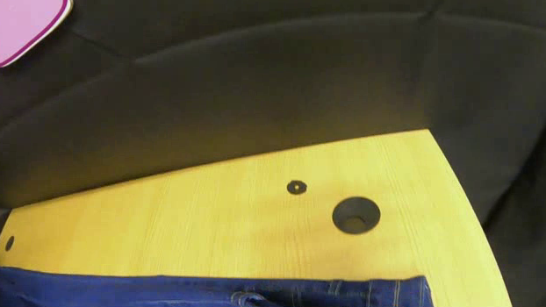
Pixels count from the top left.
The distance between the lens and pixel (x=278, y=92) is 320 millimetres.
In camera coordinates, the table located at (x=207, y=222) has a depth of 349 millimetres.
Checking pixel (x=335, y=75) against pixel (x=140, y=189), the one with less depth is pixel (x=335, y=75).
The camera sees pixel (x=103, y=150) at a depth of 390 millimetres.
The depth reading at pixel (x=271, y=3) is 226 millimetres.
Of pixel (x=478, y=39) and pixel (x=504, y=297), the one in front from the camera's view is pixel (x=504, y=297).
